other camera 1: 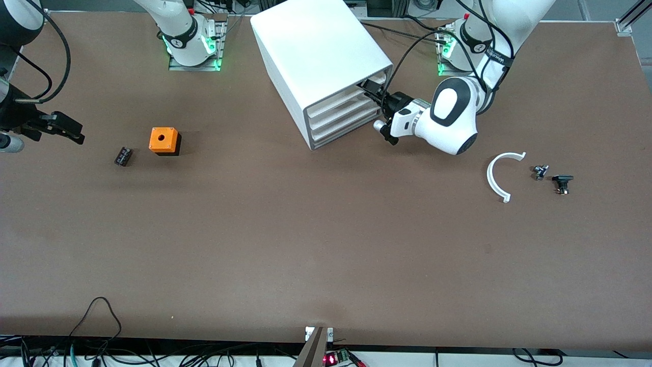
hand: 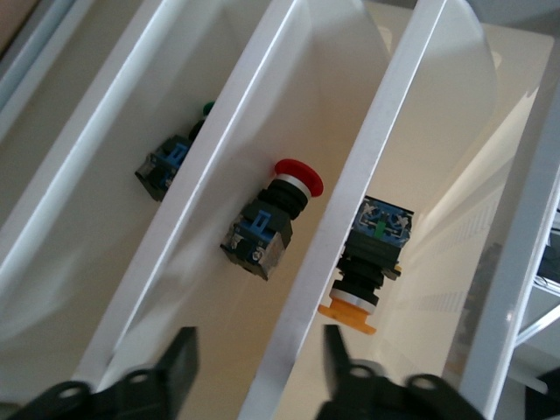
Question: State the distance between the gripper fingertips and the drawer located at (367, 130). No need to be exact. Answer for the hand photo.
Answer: 11 centimeters.

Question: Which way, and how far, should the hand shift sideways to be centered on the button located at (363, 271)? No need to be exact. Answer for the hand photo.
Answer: 6 centimeters to the right.

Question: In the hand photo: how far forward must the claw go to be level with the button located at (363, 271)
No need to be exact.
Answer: 5 centimeters.

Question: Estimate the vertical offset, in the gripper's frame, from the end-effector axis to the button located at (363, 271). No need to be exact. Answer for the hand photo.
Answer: 2 centimeters up.

